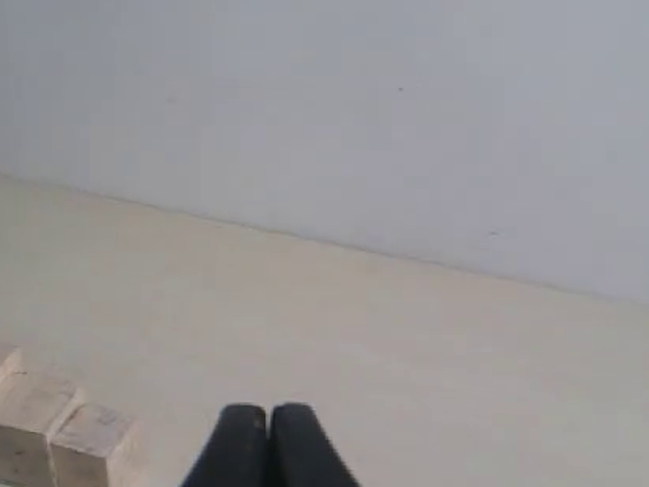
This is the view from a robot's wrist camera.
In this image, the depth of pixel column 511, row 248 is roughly 28.5in.
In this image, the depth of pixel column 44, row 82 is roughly 31.6in.
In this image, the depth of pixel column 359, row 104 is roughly 27.8in.
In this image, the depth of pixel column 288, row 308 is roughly 26.2in.
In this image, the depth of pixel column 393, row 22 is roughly 26.2in.
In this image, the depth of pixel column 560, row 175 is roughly 26.8in.
